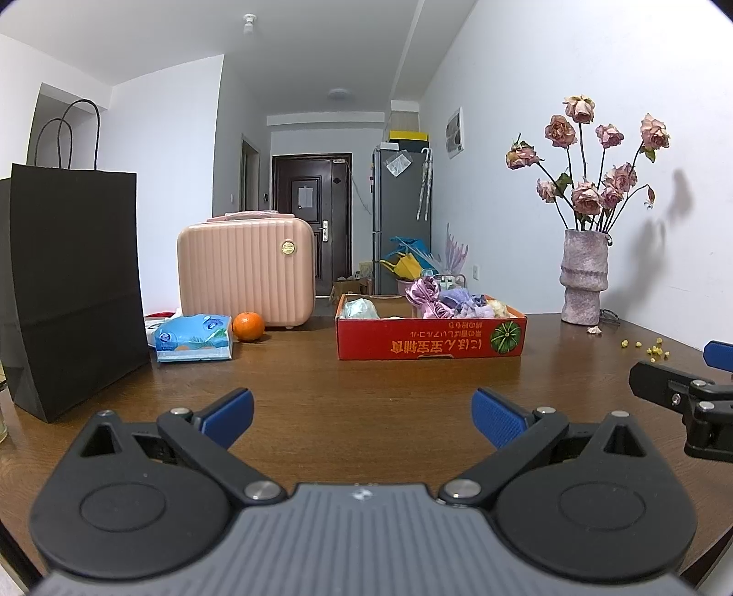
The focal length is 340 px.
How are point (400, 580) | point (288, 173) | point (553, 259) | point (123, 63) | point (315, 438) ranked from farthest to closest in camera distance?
point (288, 173) → point (123, 63) → point (553, 259) → point (315, 438) → point (400, 580)

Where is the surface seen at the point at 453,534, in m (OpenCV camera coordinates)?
(0.015, 0.038, 0.046)

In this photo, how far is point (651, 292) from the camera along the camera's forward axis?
682 millimetres

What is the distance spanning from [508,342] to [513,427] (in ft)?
1.613

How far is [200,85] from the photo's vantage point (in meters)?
2.381

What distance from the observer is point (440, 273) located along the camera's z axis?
259.0 centimetres

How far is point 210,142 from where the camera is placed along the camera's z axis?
2.520 metres

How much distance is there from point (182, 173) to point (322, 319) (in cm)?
258.2

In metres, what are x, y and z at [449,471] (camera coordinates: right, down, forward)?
(0.077, 0.149, 0.276)

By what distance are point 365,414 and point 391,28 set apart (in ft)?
9.690

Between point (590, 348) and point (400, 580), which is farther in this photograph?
point (590, 348)

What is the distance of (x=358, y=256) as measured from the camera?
504.3 cm

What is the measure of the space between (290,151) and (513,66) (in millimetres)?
3951

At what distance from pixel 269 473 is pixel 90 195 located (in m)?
0.446

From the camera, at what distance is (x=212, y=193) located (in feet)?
8.624

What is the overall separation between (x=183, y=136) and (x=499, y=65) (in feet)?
8.462

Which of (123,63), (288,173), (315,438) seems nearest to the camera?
(315,438)

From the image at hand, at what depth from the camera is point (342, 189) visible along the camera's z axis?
482.2cm

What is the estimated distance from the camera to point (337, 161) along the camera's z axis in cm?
472.0

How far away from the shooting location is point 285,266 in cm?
69.1

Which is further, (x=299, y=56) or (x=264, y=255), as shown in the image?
(x=299, y=56)

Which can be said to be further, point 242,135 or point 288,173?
point 288,173

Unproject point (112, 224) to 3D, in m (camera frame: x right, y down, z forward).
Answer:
(-0.386, -0.125, 0.411)
